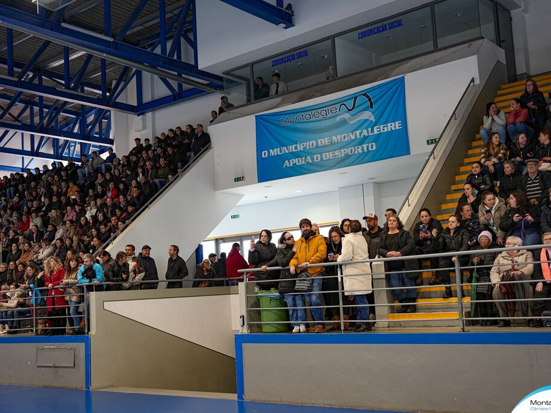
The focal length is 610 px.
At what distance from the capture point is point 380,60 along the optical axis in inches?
552

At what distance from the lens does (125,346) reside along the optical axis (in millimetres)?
11020

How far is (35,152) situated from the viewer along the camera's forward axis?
27.8 m

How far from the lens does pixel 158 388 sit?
1145 centimetres

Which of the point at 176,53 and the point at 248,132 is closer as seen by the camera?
the point at 248,132

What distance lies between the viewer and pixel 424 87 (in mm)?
12874

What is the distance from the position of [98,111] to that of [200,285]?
13.9 meters

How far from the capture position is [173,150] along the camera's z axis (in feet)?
55.9

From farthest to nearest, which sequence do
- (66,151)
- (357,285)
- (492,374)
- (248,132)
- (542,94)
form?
(66,151)
(248,132)
(542,94)
(357,285)
(492,374)

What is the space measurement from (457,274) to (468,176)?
323cm

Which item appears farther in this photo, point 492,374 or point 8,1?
point 8,1

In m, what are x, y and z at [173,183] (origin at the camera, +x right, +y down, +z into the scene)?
(-2.66, -0.60, 15.86)

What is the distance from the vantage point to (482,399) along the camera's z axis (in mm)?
6369

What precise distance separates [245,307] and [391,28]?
8.15 m

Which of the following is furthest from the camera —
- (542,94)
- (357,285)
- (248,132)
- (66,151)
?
(66,151)

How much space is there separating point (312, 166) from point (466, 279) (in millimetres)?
6982

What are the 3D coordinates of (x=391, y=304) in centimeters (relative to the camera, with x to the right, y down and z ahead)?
(138, 116, 719)

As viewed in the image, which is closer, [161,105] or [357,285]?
[357,285]

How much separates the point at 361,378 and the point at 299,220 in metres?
11.3

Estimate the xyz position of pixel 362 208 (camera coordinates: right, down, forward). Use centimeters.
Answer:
(236, 5, 1640)

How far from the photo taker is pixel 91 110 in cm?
2796

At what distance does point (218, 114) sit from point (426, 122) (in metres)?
6.70

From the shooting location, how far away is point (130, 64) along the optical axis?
15630 millimetres
